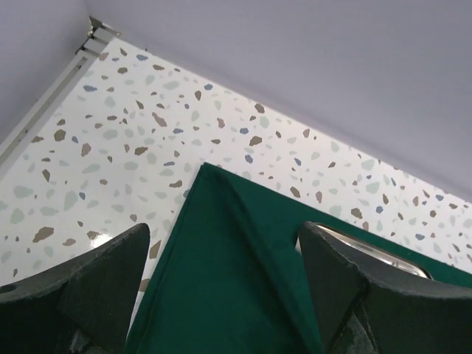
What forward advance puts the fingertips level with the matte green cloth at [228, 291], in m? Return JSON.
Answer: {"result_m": 0.063}
